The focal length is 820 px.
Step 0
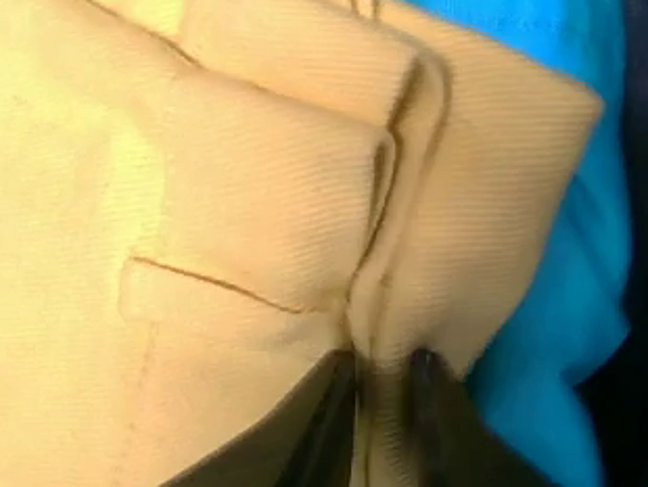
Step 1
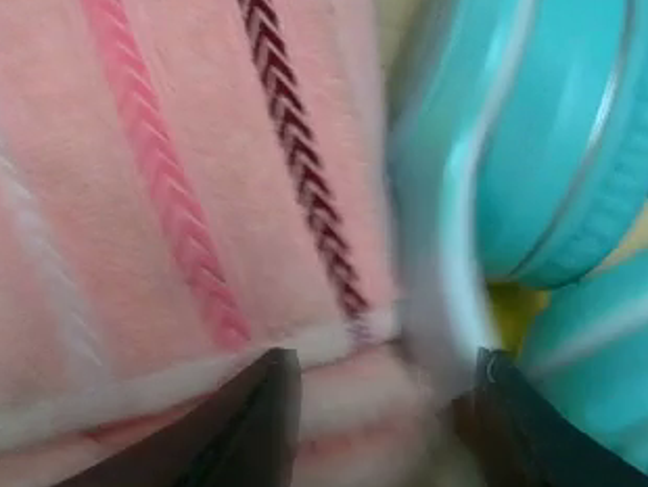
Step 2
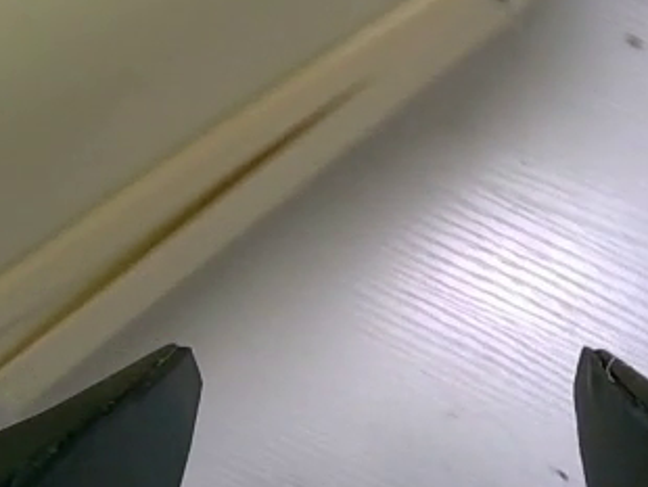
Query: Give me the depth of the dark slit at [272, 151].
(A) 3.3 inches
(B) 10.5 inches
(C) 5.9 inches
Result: B
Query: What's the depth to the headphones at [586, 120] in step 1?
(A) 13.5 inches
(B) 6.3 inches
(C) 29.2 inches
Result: B
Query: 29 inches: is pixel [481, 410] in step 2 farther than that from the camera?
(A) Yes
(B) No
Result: B
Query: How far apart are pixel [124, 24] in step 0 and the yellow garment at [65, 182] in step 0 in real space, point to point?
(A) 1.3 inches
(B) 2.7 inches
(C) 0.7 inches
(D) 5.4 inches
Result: A
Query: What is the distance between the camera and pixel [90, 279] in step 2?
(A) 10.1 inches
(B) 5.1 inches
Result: A
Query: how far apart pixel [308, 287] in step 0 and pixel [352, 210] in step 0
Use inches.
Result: 0.7 inches
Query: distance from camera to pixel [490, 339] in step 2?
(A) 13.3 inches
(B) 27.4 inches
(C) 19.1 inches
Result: A
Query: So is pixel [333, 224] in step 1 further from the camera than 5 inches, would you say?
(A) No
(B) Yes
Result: B
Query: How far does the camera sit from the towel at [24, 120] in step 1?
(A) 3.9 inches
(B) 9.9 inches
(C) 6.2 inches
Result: C
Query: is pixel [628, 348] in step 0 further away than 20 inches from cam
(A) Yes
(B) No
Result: B
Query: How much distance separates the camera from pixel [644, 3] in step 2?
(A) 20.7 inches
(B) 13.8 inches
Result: B
